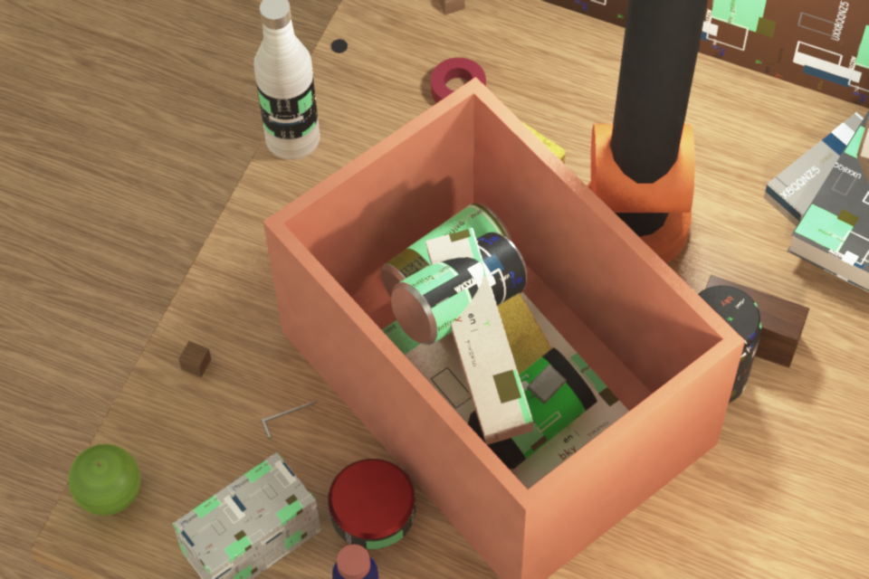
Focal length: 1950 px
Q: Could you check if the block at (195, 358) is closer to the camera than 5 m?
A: yes
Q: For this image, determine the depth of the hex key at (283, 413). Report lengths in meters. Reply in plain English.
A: It's 1.97 m away.
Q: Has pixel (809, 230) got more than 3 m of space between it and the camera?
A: no
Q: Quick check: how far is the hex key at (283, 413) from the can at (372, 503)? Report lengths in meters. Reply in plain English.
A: Around 0.15 m.
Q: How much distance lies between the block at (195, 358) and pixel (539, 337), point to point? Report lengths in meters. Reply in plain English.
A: Around 0.35 m.
